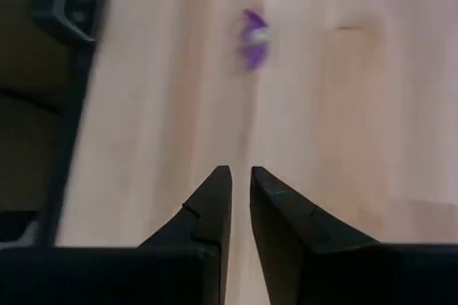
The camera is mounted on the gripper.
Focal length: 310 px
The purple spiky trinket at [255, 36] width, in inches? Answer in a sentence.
The purple spiky trinket at [255, 36] is roughly 0.8 inches across.
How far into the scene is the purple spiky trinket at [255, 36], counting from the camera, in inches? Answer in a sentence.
Looking through the camera, the purple spiky trinket at [255, 36] is about 9.5 inches away.
